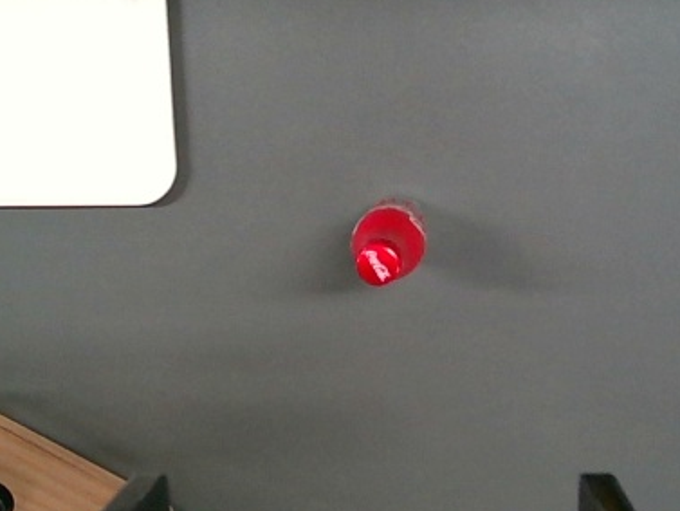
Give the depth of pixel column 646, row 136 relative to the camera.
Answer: Estimated at 57.0 cm.
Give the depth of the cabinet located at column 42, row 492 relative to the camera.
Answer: Estimated at 62.3 cm.
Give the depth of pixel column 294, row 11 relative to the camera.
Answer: Estimated at 59.1 cm.
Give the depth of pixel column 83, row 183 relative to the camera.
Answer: Estimated at 63.9 cm.
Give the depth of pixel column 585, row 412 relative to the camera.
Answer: Estimated at 61.9 cm.
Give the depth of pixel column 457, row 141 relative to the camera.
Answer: Estimated at 59.2 cm.
